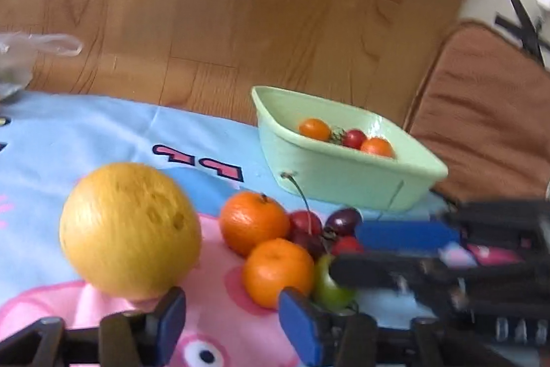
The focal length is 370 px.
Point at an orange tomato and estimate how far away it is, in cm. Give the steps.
Pixel: (315, 127)
Opposite edges: (300, 123), (331, 133)
Apparent span = √((331 − 300)² + (133 − 123)²) = 33 px
Physical span ≈ 3.7 cm
Distance = focal length × physical span ÷ apparent span = 370 × 3.7 ÷ 33 = 41.5 cm
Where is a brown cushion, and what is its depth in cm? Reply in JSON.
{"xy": [489, 111], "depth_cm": 45.3}
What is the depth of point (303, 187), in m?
0.29
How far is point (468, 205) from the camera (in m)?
0.18
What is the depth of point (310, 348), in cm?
10.5
